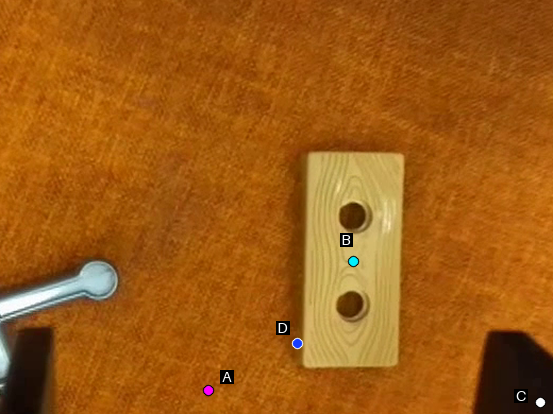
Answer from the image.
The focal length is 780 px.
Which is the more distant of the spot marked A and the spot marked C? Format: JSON {"answer": "spot marked A"}
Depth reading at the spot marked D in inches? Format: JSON {"answer_in": 13.1}
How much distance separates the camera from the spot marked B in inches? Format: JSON {"answer_in": 12.8}
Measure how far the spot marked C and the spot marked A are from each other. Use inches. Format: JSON {"answer_in": 7.8}
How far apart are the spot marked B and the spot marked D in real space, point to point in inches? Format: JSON {"answer_in": 1.7}
